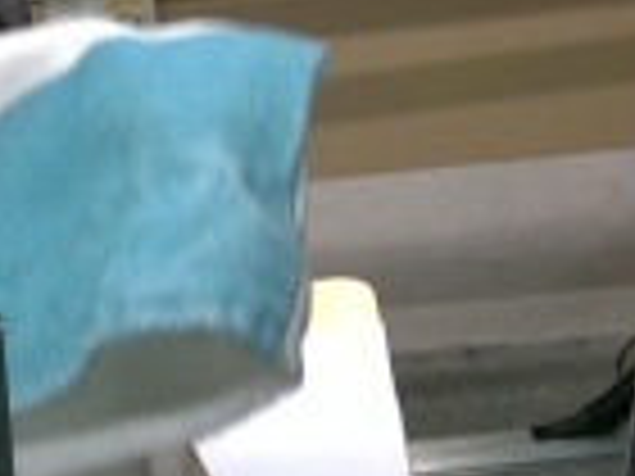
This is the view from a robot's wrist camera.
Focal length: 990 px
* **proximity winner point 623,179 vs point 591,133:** point 591,133
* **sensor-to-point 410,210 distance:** 2.38 metres
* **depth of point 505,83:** 1.65 metres
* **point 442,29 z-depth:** 1.60 metres
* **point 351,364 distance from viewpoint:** 0.47 metres
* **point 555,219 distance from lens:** 2.25 metres
